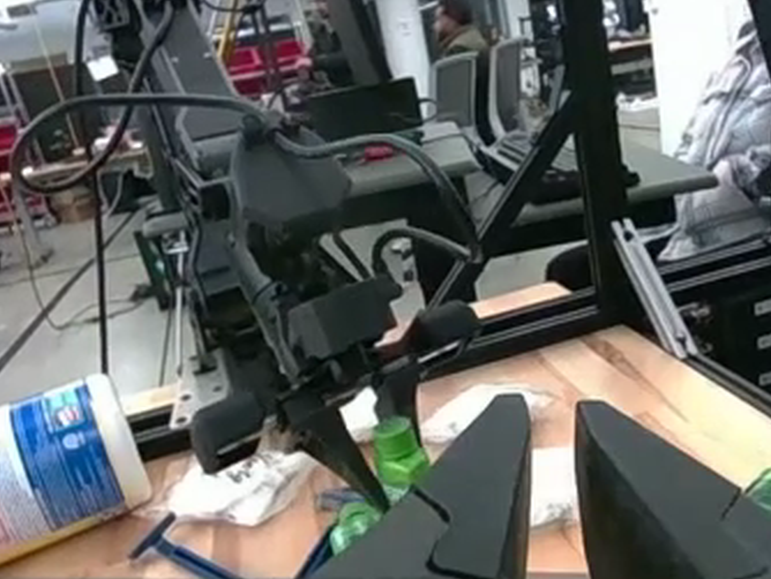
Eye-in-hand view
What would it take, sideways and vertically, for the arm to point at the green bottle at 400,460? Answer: 5.8 cm to the left, then 18.0 cm down
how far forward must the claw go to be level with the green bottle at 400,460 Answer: 27.7 cm
